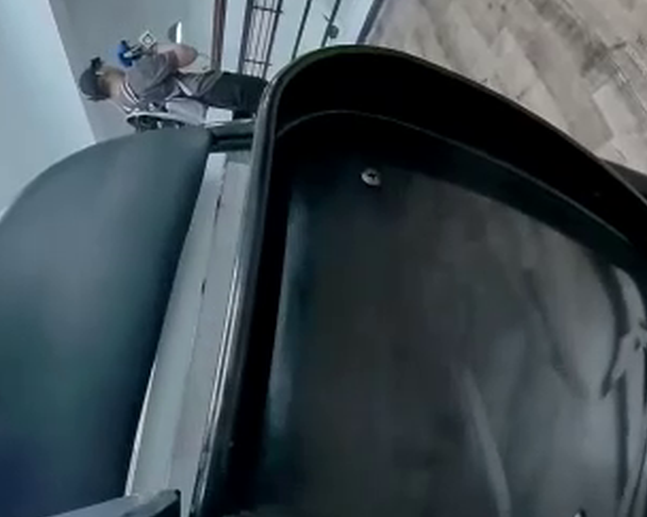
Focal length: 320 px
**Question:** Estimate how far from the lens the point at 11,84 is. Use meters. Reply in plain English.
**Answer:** It's about 1.95 meters away.

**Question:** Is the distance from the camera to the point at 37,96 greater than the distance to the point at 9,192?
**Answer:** No.

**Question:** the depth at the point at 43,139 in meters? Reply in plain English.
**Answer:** The point at 43,139 sits about 2.58 meters away.

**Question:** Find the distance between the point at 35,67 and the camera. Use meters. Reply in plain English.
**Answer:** Somewhere near 1.91 meters.

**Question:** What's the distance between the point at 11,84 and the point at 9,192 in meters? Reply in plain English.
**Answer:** Straight line: 1.64 meters.

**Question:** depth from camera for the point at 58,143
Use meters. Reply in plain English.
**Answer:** Approximately 2.68 meters.

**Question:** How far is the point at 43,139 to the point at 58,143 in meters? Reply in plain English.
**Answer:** It comes to 0.18 meters.

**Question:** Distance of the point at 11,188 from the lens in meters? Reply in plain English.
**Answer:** It's 2.81 meters away.

